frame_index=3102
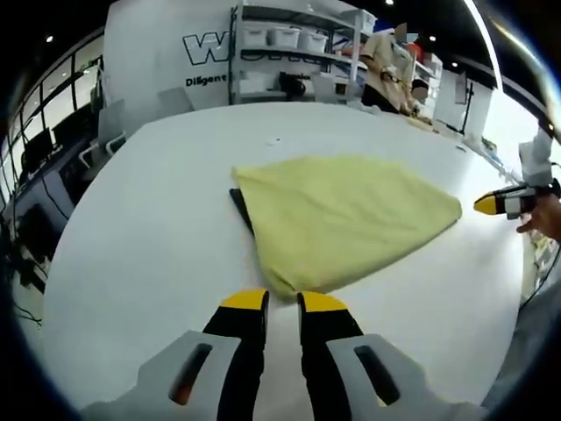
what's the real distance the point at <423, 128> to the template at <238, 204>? It's about 51.9 inches.
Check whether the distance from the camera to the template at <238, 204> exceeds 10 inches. no
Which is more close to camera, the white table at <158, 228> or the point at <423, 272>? The point at <423, 272> is closer.
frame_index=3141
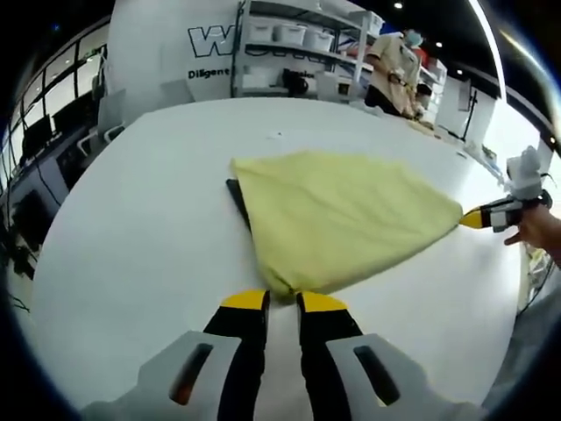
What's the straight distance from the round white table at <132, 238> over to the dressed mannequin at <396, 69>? approx 64.2 inches
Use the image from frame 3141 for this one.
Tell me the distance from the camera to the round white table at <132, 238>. That's 5.7 inches.
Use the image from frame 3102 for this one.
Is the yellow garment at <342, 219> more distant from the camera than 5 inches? yes
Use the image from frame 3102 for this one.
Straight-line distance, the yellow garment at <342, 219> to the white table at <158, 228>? They're about 8.5 inches apart.
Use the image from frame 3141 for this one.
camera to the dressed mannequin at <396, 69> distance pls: It's 35.0 inches away.
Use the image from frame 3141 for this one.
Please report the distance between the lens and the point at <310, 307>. 3.4 inches, roughly.
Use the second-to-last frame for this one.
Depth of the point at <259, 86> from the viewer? The depth is 65.7 inches.
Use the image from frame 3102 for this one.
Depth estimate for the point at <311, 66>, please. The depth is 86.8 inches.
